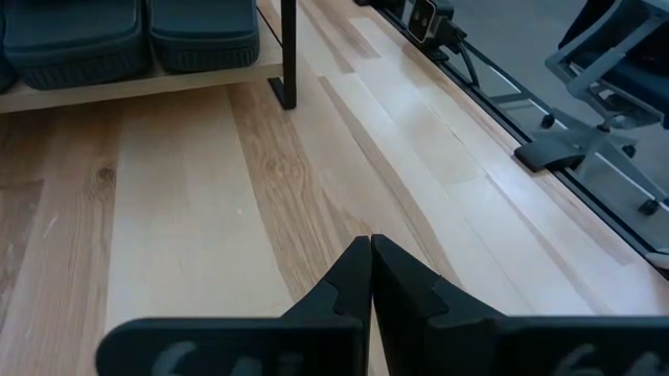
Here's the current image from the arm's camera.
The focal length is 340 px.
- the spot at (564, 249) range from camera: 8.9 inches
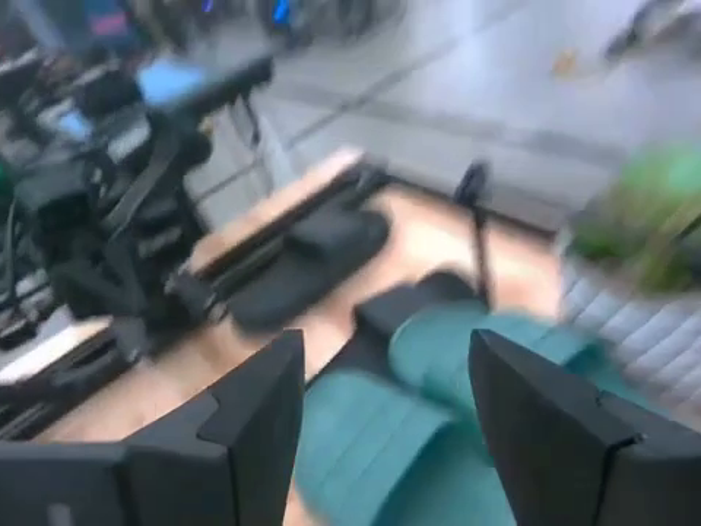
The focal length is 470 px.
- the spot at (649, 95) range from camera: 91.5 inches
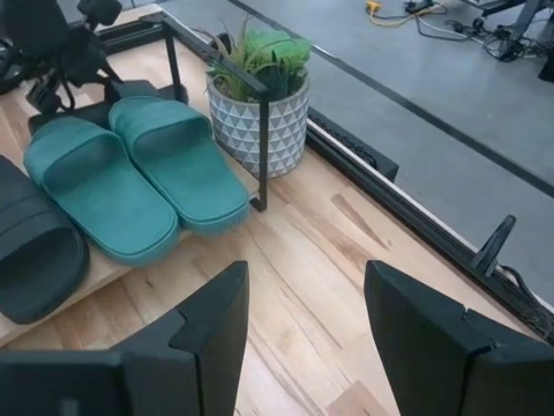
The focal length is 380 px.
- the spot at (246, 76) range from camera: 14.9 inches
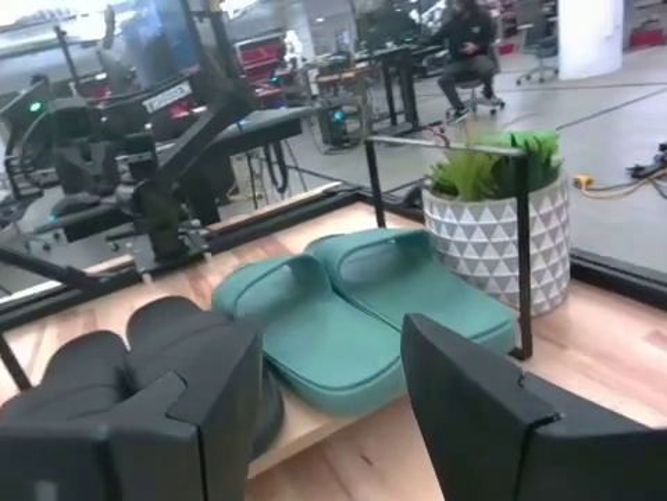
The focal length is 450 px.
- the spot at (531, 59) range from camera: 229.0 inches
